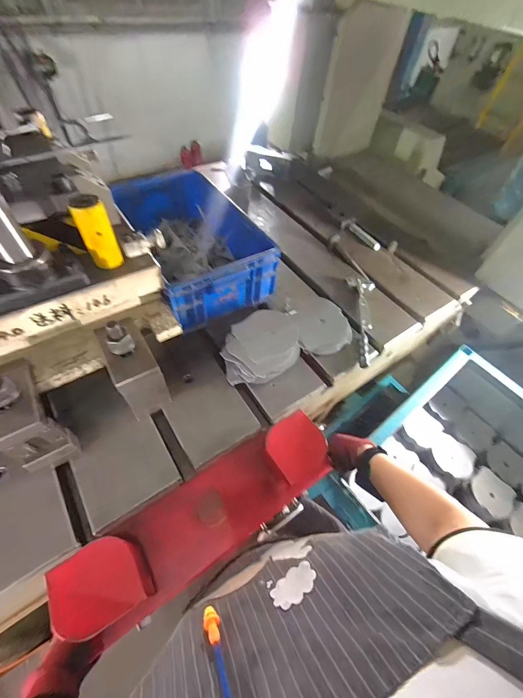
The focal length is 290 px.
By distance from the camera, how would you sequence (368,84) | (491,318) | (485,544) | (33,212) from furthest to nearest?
(368,84) > (491,318) > (33,212) > (485,544)

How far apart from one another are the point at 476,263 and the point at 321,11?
1.233 metres

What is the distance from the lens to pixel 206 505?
59.9 cm

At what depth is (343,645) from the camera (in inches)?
8.00

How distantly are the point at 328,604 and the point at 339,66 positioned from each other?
190.5 centimetres

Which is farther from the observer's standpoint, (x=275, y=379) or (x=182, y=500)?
(x=275, y=379)

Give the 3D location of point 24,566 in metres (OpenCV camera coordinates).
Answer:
(-0.469, 0.432, 0.580)

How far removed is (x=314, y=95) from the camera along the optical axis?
1.466 meters

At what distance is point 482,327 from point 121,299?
1.384m

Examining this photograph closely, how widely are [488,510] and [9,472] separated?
1.397m

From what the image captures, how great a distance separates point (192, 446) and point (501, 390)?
1106 mm

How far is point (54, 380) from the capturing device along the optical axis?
0.562 meters

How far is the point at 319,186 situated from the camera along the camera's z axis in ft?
4.332

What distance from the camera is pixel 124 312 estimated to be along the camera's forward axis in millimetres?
648

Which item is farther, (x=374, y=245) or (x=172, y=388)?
(x=374, y=245)

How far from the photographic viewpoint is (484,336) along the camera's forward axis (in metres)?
1.283

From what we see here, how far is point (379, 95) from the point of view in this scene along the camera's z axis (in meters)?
1.490

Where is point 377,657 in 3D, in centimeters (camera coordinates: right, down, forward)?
(7.6, 20.3, 19.3)

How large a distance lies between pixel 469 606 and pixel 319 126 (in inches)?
76.29

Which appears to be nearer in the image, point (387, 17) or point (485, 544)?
point (485, 544)

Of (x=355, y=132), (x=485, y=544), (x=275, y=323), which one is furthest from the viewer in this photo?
(x=355, y=132)

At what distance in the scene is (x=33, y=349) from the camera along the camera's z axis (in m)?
0.577

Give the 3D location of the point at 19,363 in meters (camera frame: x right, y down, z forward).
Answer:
(-0.424, 0.024, 0.511)
